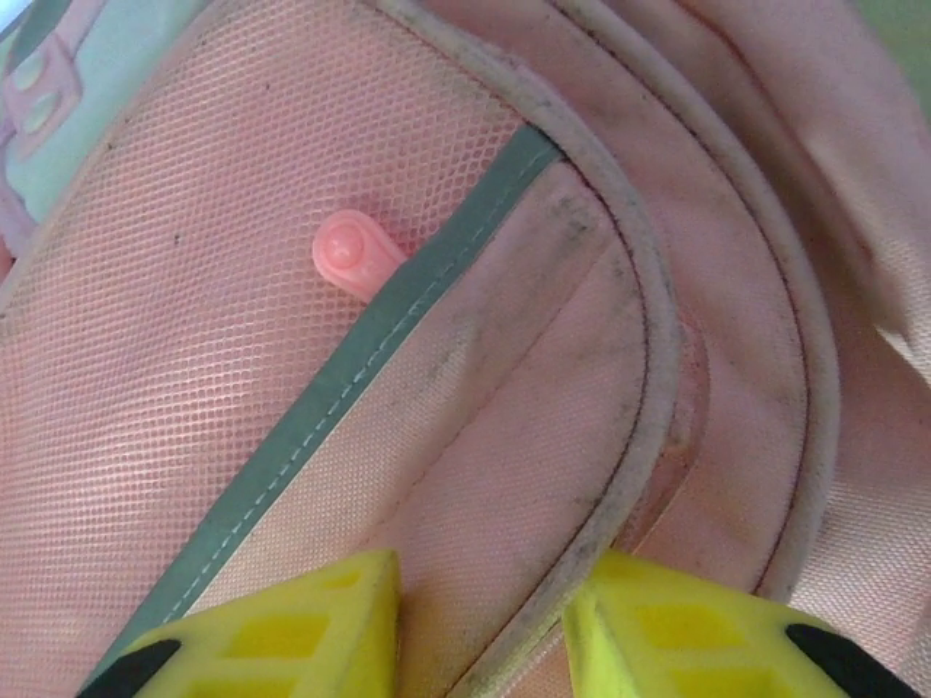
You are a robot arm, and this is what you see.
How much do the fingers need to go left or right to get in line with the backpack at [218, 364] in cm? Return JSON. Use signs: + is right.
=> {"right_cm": -4.9}
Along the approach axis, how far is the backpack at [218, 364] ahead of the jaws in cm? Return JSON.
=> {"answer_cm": 2.7}
